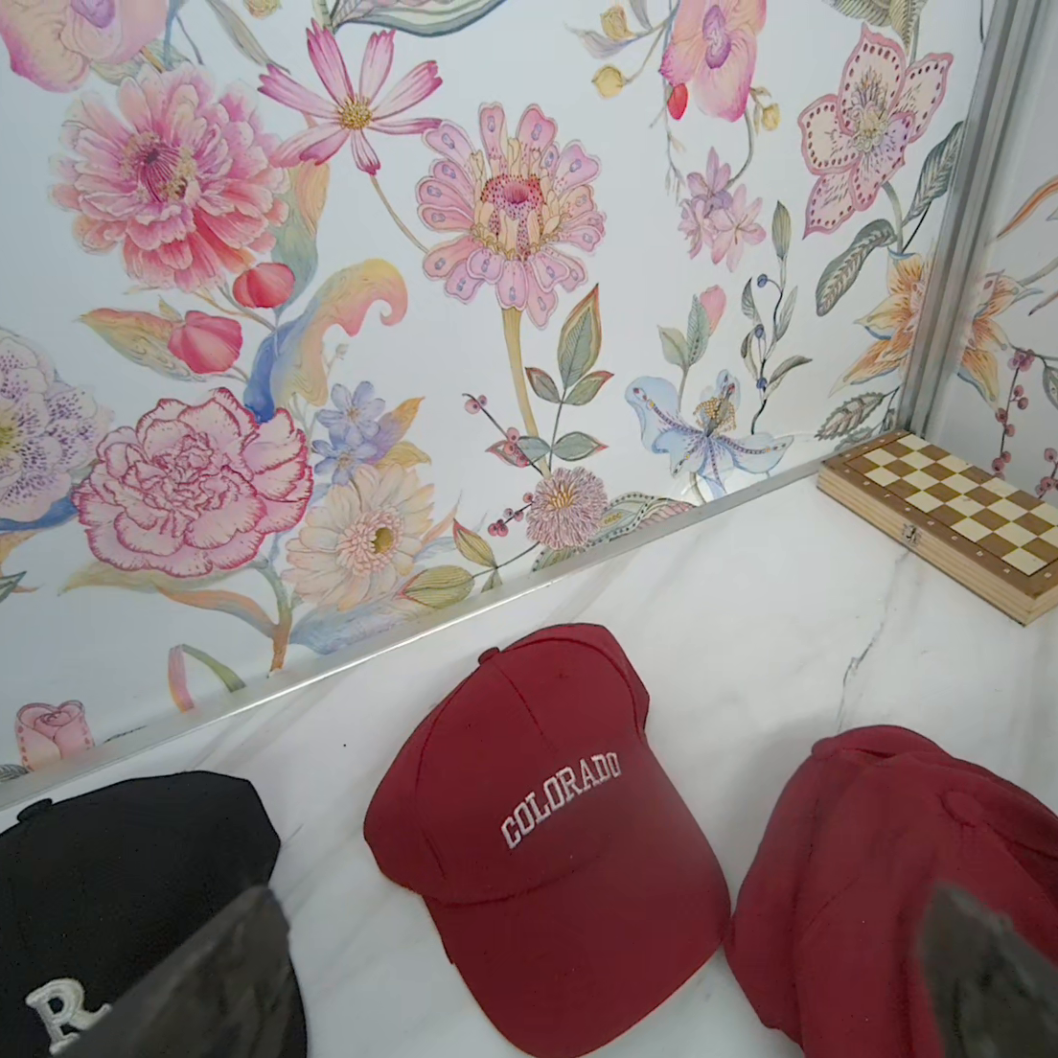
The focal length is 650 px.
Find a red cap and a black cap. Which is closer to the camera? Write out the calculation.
Red cap: pixel (529, 816), depth ≈ 35.8 cm
Black cap: pixel (69, 904), depth ≈ 31.8 cm
Compare the depths: 31.8 < 35.8
Closer: black cap
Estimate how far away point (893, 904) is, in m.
0.281
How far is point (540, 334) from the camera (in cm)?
54.4
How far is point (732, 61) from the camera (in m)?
0.510
